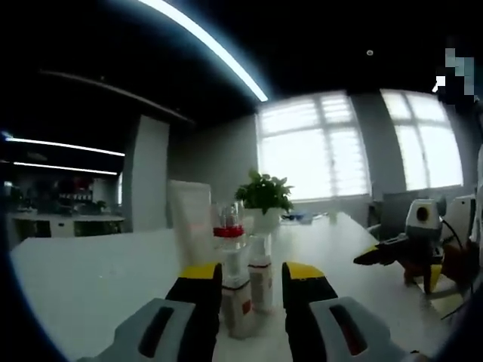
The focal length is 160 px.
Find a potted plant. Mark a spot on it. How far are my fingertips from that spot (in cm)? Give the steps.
Where the fingertips would meet: at (245, 252), depth ~ 12.4 cm
Potted plant: at (264, 196), depth ~ 94.8 cm
Ahead = object depth - fingertip depth = 94.8 - 12.4 = 82.4 cm
Right of the fingertips ~ 9.4 cm
Down from the fingertips ~ -1.6 cm
Total distance = sqrt(ahead**2 + right**2 + down**2) = sqrt(82.4**2 + 9.4**2 + (-1.6)**2) = 82.9 cm
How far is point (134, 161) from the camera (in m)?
2.073
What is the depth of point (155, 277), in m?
0.273
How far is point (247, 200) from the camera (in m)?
1.012
